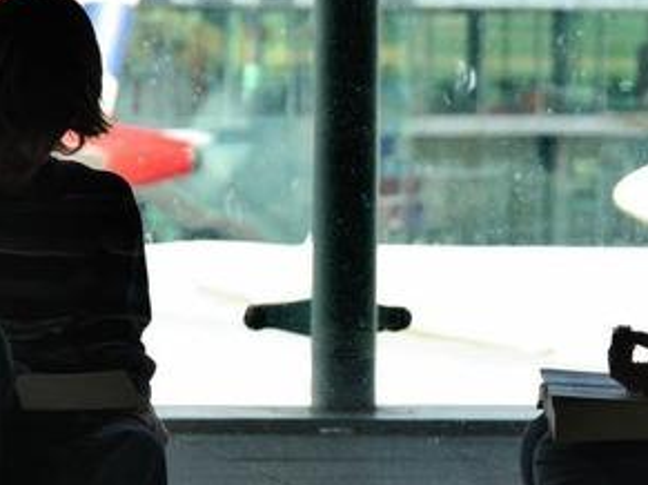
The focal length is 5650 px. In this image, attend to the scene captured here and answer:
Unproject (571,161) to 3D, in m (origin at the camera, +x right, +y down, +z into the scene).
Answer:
(0.50, -0.17, 11.49)

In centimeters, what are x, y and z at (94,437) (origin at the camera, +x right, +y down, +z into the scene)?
(-29, 25, 727)

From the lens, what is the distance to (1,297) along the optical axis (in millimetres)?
7461

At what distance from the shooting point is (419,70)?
11267 mm

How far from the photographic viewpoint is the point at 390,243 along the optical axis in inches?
448

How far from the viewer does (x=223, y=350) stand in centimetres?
1128

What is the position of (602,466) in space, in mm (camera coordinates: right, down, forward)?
(343, 276, 6949)

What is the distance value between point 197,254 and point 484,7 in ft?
2.51

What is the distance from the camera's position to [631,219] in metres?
11.5

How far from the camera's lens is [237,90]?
1128 centimetres

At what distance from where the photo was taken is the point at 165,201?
1128 centimetres

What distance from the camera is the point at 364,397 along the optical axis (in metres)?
11.3

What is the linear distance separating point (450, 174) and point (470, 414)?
0.50 m

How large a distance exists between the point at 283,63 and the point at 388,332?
61 cm

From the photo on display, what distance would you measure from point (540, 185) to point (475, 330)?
1.06 ft

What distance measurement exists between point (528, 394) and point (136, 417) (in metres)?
4.21

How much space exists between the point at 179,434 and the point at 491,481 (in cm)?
87

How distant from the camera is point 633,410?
22.4 feet
